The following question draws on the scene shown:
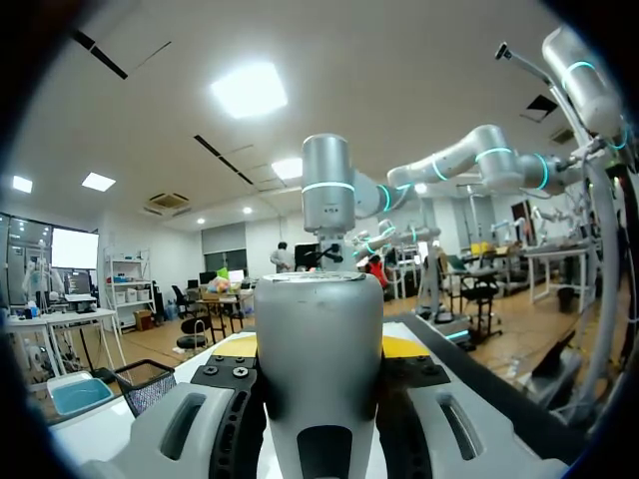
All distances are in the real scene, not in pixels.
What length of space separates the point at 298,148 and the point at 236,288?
2035 millimetres

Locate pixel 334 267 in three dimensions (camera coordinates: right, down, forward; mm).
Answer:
(18, 35, 351)

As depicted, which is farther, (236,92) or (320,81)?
(320,81)

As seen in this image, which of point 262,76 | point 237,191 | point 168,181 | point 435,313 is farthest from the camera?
point 237,191

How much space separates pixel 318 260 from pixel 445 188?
4952 mm

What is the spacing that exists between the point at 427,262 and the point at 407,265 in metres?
2.536

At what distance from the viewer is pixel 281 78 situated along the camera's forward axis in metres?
1.423

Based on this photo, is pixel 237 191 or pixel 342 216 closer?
pixel 342 216

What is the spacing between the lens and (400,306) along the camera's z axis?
3.621m

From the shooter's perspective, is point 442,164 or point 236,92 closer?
point 442,164

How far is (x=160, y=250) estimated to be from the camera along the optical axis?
13.308 feet

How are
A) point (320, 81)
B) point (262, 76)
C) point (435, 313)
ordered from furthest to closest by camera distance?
1. point (435, 313)
2. point (320, 81)
3. point (262, 76)

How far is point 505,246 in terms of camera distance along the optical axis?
2794 millimetres

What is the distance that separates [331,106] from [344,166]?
6.789ft

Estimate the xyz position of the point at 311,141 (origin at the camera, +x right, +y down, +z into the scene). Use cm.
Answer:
(-2.5, -20.1, 36.6)

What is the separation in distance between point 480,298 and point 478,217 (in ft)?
10.340

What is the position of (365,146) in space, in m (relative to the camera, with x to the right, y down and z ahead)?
(0.611, -1.484, 2.824)

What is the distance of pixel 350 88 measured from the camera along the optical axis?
165.8 centimetres

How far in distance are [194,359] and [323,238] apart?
18.36 inches

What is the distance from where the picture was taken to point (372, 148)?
9.459ft

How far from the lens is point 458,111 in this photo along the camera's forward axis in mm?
1843

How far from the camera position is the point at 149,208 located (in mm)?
3338

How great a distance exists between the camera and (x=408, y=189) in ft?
2.348
